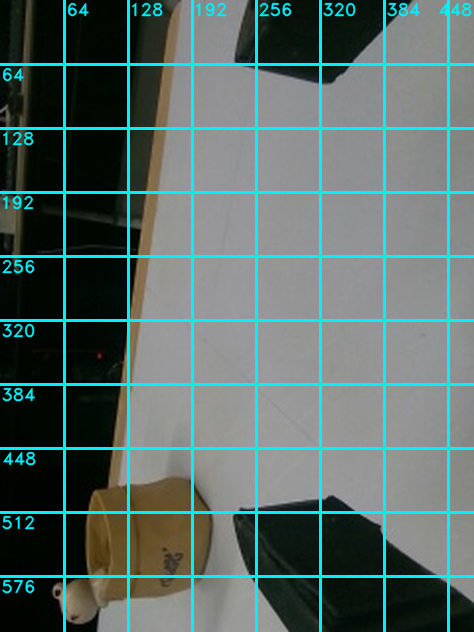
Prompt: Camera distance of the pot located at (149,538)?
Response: Roughly 28.5 cm

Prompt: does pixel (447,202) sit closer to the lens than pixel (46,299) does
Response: Yep

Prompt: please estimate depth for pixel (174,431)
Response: Roughly 37.5 cm

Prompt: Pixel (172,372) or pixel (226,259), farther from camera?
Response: Pixel (172,372)

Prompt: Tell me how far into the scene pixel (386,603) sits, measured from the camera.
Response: Roughly 5.7 cm

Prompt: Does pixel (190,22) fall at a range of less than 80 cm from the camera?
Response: Yep

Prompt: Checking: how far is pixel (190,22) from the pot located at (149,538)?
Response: Roughly 41.5 cm

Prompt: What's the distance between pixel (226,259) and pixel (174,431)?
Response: Roughly 16.6 cm

